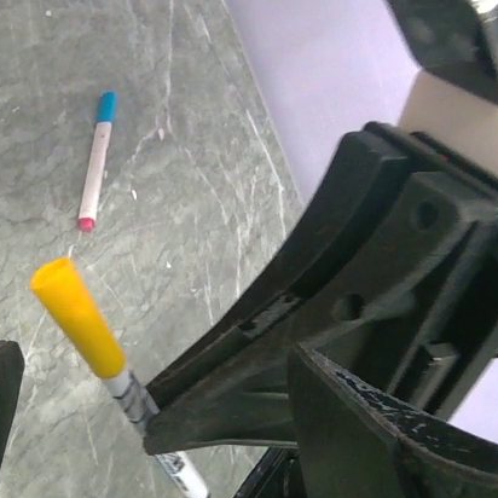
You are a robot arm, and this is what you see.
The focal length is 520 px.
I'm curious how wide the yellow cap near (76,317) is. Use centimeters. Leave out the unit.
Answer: 1.1
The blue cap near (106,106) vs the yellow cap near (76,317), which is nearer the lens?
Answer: yellow cap
